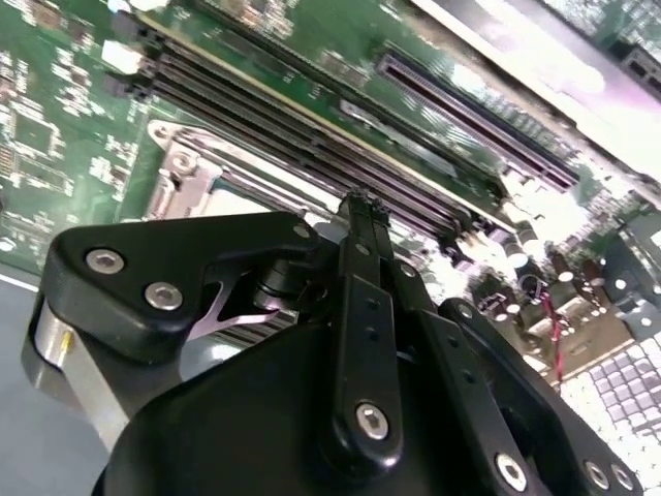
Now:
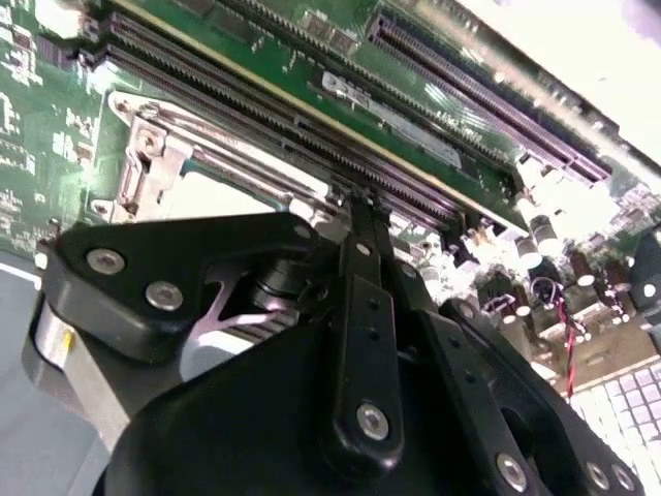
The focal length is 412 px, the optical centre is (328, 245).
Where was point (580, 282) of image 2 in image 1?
[561, 278]
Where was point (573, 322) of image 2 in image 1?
[558, 316]
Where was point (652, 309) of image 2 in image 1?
[623, 299]
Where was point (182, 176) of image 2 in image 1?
[210, 193]
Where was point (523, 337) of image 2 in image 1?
[514, 334]
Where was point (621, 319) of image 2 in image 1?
[598, 312]
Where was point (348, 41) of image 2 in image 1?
[359, 76]
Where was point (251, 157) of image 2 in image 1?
[272, 176]
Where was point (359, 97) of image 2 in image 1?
[371, 120]
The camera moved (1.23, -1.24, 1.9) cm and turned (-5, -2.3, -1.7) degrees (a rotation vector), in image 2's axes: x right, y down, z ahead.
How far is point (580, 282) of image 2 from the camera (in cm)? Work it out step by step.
In image 1: (561, 278)
Lens distortion: small
Corrected for the turn = (561, 278) rotated by (5, 2.3, 1.7) degrees = (582, 250)
Shift in y = 250 - 282 = -32 px
Pixels from centre = 250 - 245 = 5 px
Depth = (focal length * move down - pixels from centre * move ahead) / shift = (412 * (-1.24) - 5 * 1.9) / (-32) = (-510.88 - 9.5) / (-32) = -520.38 / (-32) = 16.3 cm
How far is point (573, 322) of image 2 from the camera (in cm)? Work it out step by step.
In image 1: (558, 316)
Lens distortion: small
Corrected for the turn = (558, 316) rotated by (5, 2.3, 1.7) degrees = (576, 288)
Shift in y = 288 - 322 = -34 px
Pixels from centre = 288 - 245 = 43 px
Depth = (focal length * move down - pixels from centre * move ahead) / shift = (412 * (-1.24) - 43 * 1.9) / (-34) = (-510.88 - 81.7) / (-34) = -592.58 / (-34) = 17.4 cm
